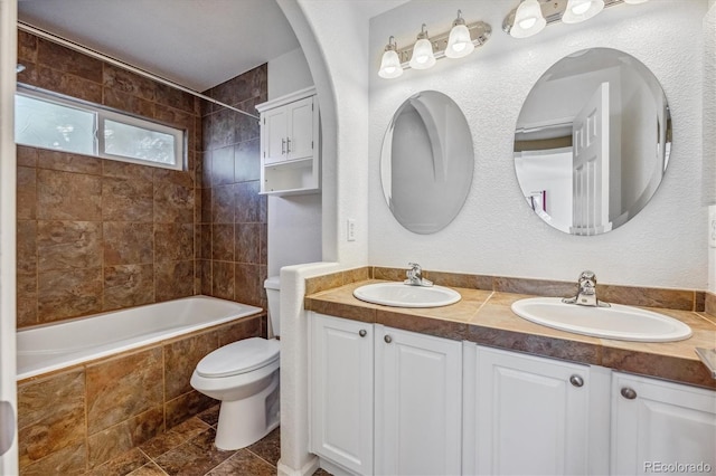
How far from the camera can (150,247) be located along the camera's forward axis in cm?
268

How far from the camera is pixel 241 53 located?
2.38 m

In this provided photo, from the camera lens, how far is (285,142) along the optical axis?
82.7 inches

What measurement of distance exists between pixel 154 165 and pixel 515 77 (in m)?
2.81

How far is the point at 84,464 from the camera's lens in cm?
150

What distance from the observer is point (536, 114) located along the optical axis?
4.76ft

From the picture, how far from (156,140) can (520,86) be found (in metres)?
2.88

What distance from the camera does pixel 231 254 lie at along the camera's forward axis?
2.78 metres

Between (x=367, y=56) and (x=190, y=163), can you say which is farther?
(x=190, y=163)

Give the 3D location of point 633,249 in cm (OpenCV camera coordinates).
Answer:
(113, 5, 127)

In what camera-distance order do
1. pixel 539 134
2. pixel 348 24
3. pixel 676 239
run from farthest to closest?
1. pixel 348 24
2. pixel 539 134
3. pixel 676 239

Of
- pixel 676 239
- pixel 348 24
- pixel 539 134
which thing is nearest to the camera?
pixel 676 239

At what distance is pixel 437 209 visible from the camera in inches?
67.1

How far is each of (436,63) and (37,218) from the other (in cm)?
272

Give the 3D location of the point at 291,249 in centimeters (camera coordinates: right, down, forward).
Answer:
(-51, 9, 239)

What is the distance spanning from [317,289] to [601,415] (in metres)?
1.12

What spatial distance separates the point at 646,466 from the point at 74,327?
122 inches

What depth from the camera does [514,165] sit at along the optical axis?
150 centimetres

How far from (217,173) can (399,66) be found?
1.97 meters

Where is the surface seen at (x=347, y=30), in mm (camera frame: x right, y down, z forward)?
(-59, -1144, 1707)

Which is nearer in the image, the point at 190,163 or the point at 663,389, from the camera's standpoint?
the point at 663,389

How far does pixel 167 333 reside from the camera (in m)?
1.89

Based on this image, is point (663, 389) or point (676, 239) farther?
point (676, 239)
